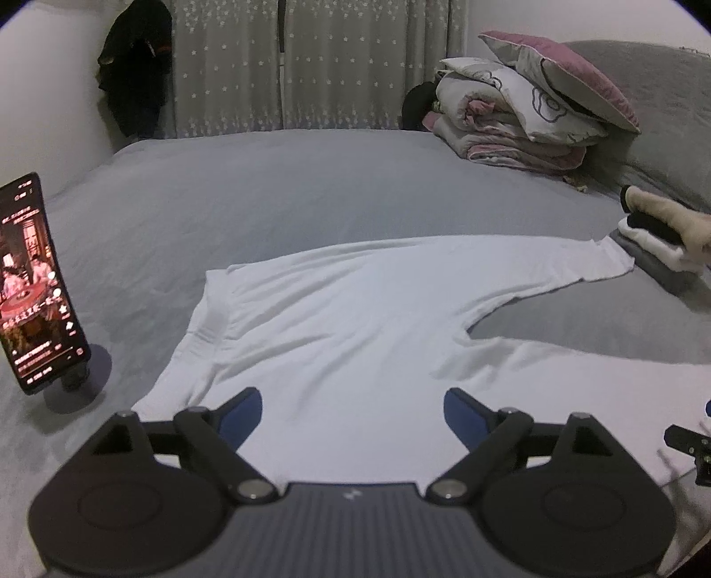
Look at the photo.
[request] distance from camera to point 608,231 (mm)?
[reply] approximately 549 mm
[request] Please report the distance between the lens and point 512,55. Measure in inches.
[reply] approximately 32.0 in
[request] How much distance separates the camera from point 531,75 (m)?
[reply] approximately 0.738 m
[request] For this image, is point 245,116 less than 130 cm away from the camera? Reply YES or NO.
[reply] NO
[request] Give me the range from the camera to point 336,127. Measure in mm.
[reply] approximately 2133 mm
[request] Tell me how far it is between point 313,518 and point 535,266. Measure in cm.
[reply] approximately 44.4 cm
